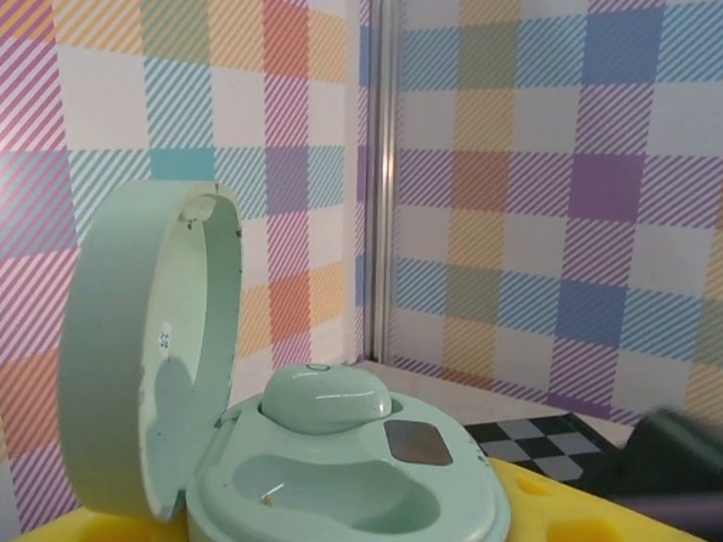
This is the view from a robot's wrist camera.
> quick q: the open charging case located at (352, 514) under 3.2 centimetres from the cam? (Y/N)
N
